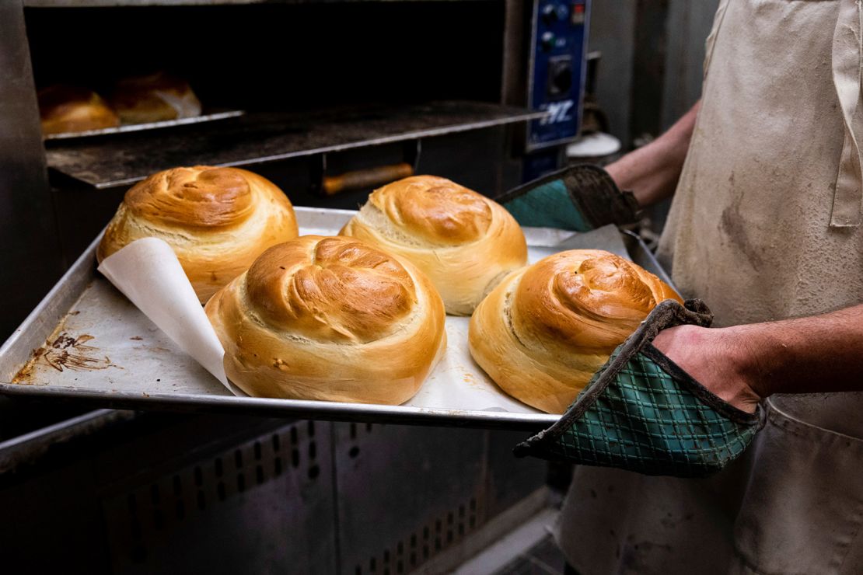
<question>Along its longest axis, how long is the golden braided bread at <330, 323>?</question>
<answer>Probably 21.5 centimeters.</answer>
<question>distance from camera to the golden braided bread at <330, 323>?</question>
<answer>Roughly 97.6 centimeters.</answer>
